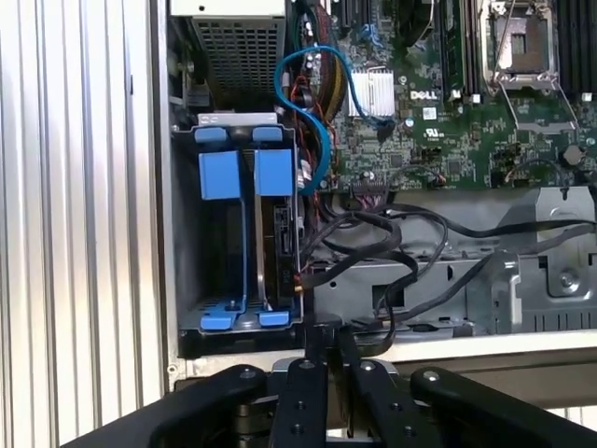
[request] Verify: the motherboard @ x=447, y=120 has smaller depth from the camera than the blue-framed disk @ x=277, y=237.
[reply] No.
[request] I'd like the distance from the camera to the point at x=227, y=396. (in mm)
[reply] About 99 mm.
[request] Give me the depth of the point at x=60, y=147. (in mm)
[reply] About 344 mm.
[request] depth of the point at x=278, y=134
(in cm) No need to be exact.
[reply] About 20 cm.
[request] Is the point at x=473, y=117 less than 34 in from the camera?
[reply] Yes.
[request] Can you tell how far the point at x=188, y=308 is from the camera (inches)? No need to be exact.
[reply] About 9 in.
